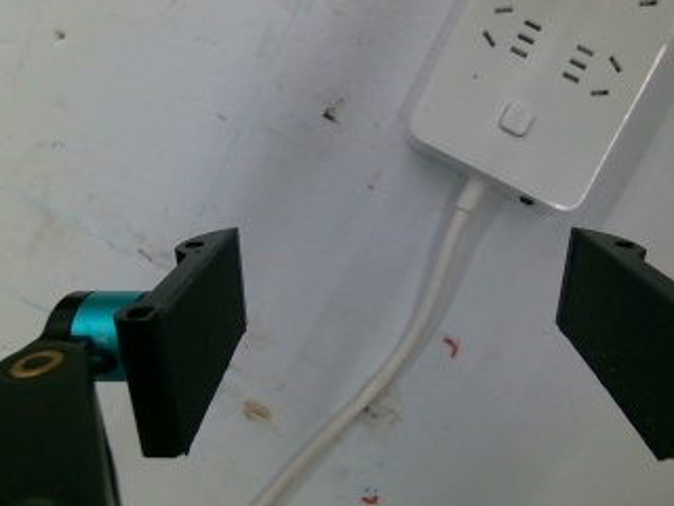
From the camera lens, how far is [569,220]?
0.731 feet

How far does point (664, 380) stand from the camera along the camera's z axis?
7.4 cm

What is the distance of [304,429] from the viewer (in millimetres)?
248

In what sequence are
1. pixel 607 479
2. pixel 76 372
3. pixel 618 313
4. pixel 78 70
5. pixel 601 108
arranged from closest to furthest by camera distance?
pixel 76 372 → pixel 618 313 → pixel 601 108 → pixel 607 479 → pixel 78 70

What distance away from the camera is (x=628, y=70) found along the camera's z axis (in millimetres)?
189

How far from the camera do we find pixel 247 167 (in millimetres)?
244

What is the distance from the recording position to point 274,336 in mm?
247

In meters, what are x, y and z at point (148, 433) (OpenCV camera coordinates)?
(-0.032, 0.030, 0.078)

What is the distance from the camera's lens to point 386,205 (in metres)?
0.23

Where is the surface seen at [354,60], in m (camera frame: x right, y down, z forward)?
(0.009, -0.098, 0.233)

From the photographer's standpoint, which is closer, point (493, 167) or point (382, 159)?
point (493, 167)

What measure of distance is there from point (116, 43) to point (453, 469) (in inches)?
11.38

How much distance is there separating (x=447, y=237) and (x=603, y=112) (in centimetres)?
8.6

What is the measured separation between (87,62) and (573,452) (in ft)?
1.08

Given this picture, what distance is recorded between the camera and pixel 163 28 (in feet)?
0.81

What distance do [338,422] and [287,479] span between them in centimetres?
4.3

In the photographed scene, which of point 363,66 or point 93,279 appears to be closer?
point 363,66
